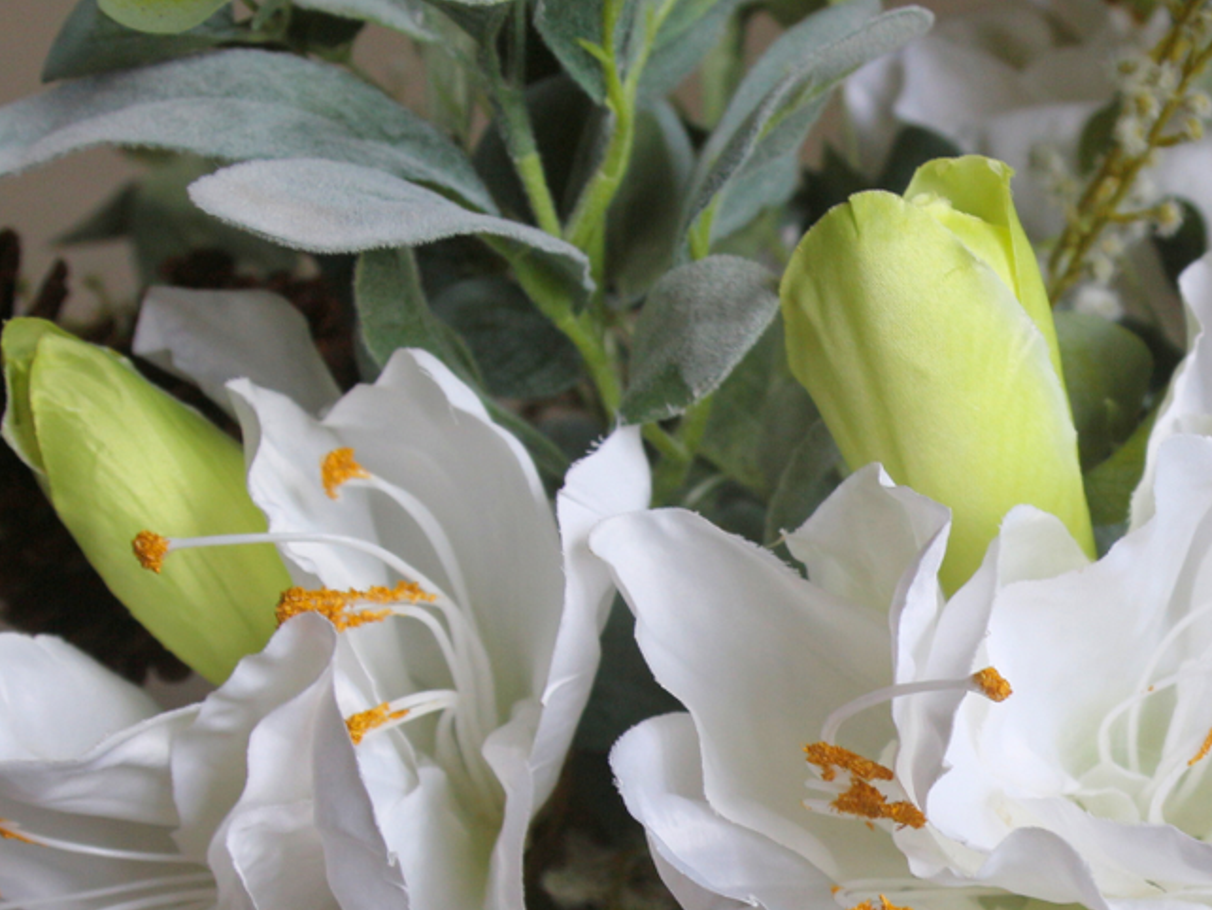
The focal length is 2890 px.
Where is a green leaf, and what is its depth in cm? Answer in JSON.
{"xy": [214, 119], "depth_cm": 50.1}
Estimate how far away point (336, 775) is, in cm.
45.6
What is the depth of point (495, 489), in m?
0.50
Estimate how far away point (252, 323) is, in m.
0.53
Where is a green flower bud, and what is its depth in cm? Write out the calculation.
Location: (939, 352)
Edges: (873, 193), (1090, 554)
Size in pixels = sqrt((1090 - 873)**2 + (554 - 193)**2) = 421 px
Real size ~ 6.7 cm
Depth = focal length * real size / size in pixels = 2890 * 6.7 / 421 = 46.0 cm
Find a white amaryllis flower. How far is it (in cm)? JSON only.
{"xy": [1105, 703], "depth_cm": 49.2}
